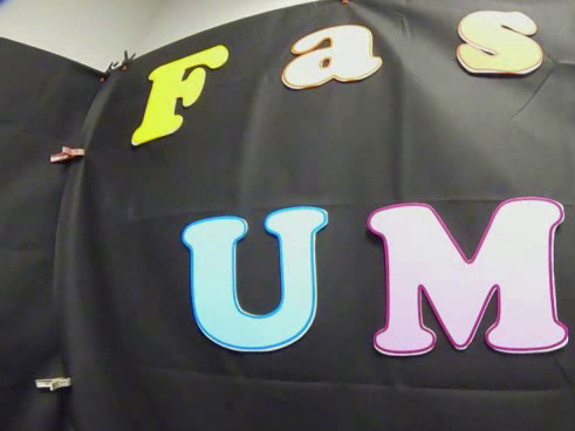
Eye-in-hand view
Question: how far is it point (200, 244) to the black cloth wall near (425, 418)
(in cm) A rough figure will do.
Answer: About 65 cm.

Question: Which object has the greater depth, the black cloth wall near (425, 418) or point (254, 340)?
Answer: Point (254, 340).

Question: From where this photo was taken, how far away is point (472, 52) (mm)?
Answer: About 760 mm.

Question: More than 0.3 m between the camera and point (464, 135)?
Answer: Yes.

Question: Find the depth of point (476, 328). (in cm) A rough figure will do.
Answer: About 59 cm.

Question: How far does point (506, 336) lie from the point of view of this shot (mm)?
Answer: About 560 mm.

